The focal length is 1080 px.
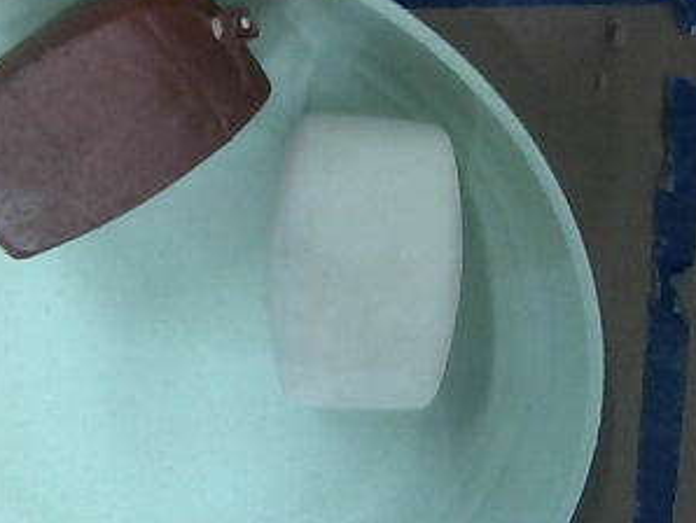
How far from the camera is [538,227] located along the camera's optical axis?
224mm

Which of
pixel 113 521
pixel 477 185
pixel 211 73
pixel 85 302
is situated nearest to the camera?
pixel 211 73

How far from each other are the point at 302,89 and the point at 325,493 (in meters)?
0.102

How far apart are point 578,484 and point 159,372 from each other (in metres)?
0.100

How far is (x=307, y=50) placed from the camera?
0.227m

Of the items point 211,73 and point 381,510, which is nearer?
point 211,73

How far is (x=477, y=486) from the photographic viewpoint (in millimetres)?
257

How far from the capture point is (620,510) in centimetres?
27.3

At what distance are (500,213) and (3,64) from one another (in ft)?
0.342

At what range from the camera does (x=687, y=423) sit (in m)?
0.263

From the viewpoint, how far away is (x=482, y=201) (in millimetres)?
232

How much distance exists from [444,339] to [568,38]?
7.2cm

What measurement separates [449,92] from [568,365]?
0.215 ft

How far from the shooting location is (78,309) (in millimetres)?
256

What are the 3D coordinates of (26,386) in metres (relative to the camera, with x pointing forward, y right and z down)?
(0.264, -0.077, 0.030)

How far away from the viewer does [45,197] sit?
0.202 m

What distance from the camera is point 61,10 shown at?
21.1 cm

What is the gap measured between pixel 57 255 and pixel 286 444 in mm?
71

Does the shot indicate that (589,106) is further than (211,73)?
Yes

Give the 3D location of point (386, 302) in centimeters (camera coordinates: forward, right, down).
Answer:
(20.7, 0.7, 0.8)

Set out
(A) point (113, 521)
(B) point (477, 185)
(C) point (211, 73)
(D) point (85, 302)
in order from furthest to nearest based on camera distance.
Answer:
(A) point (113, 521)
(D) point (85, 302)
(B) point (477, 185)
(C) point (211, 73)

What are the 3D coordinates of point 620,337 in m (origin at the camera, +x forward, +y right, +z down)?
(0.256, 0.064, 0.018)

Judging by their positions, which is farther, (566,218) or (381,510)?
(381,510)
